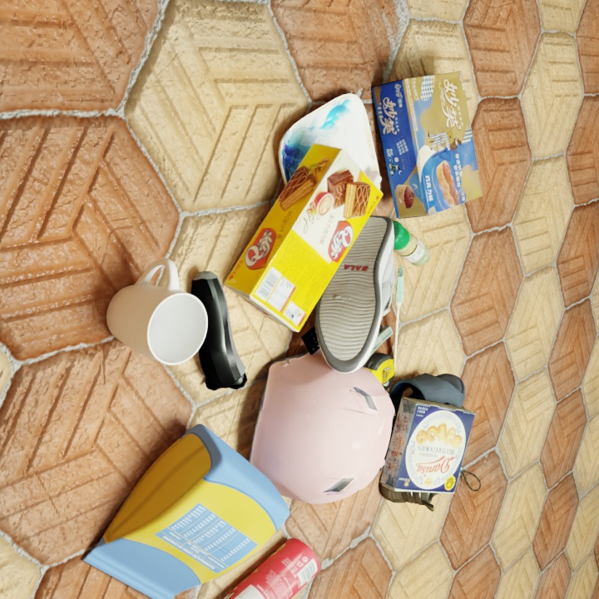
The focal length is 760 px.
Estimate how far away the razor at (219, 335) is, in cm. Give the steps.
Edge pixels: (200, 271), (229, 388)
Actual size across the view ≈ 15.2 cm
Apparent size = √((229 - 200)² + (388 - 271)²) = 121 px
Depth = focal length × actual size / apparent size = 760 × 15.2 / 121 = 95.5 cm
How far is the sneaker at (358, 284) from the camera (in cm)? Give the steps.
Edge pixels: (381, 216), (335, 370)
Actual size across the view ≈ 23.9 cm
Apparent size = √((381 - 335)² + (370 - 216)²) = 161 px
Depth = focal length × actual size / apparent size = 760 × 23.9 / 161 = 112.8 cm
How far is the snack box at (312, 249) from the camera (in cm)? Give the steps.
Edge pixels: (354, 161), (259, 308)
Actual size across the view ≈ 23.4 cm
Apparent size = √((354 - 259)² + (308 - 161)²) = 175 px
Depth = focal length × actual size / apparent size = 760 × 23.4 / 175 = 101.6 cm
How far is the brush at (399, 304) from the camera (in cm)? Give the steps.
Edge pixels: (400, 265), (395, 357)
Actual size across the view ≈ 15.0 cm
Apparent size = √((400 - 395)² + (357 - 265)²) = 92 px
Depth = focal length × actual size / apparent size = 760 × 15.0 / 92 = 123.9 cm
